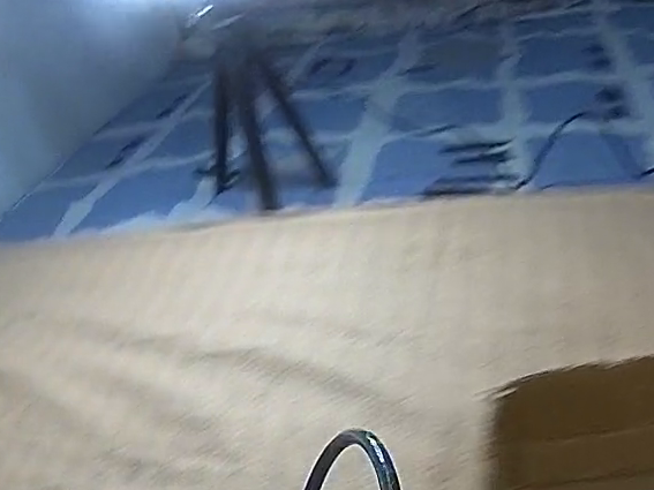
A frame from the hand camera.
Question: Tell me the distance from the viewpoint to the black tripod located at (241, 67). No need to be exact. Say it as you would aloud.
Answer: five hundred thirty-three millimetres

